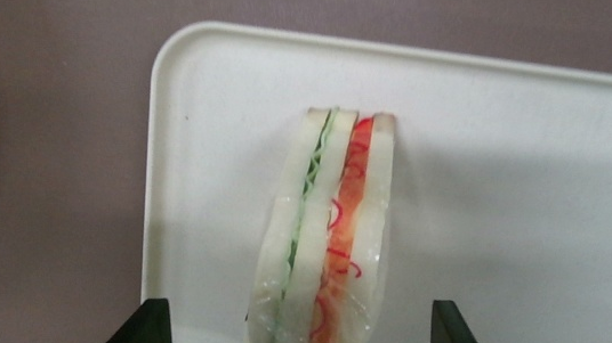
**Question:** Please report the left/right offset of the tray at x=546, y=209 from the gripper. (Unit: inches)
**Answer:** Right 4.8 in.

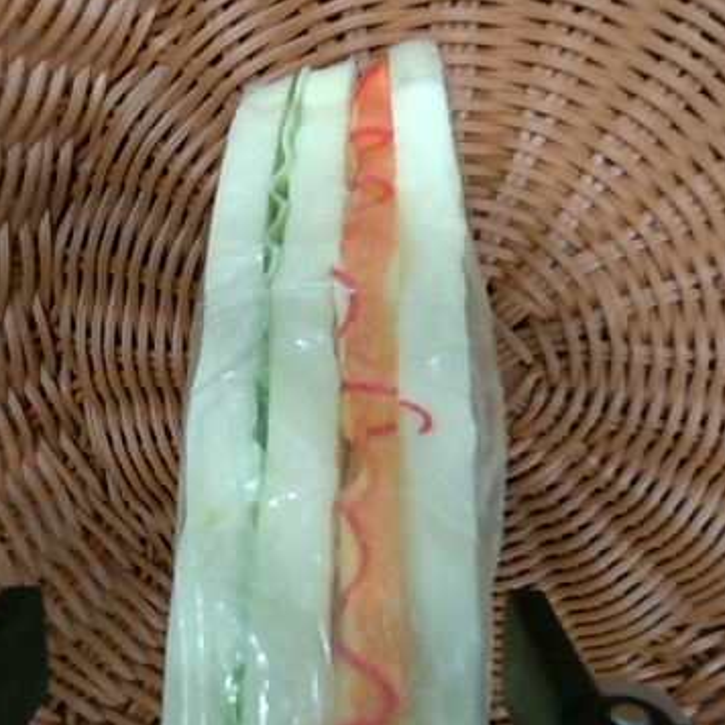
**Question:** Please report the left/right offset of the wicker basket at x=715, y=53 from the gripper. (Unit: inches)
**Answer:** Right 3.8 in.

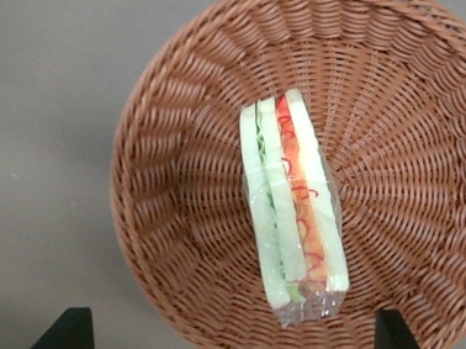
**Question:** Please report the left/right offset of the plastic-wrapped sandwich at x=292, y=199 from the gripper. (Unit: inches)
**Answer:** Right 1.0 in.

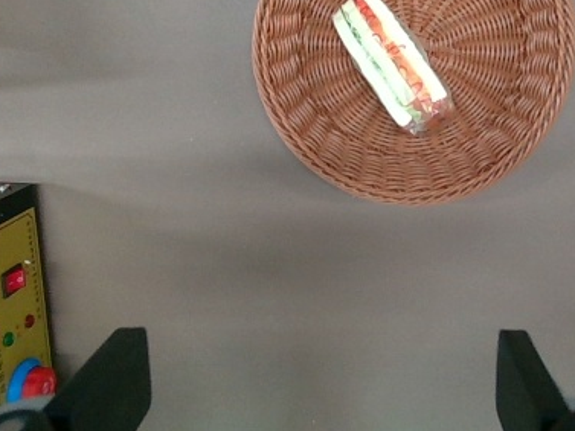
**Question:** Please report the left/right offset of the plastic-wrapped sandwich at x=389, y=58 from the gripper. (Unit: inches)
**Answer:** Right 1.2 in.

